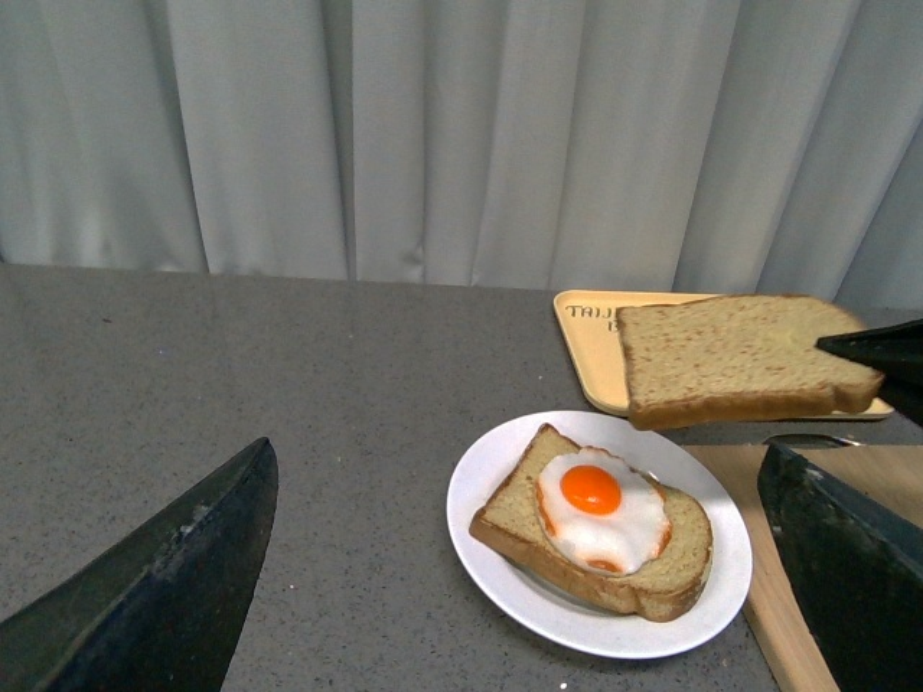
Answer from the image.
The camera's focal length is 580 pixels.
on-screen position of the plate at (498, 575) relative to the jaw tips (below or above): Below
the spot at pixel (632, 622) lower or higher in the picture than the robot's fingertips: Lower
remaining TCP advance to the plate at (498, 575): 0.157 meters
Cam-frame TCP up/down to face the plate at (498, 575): Down
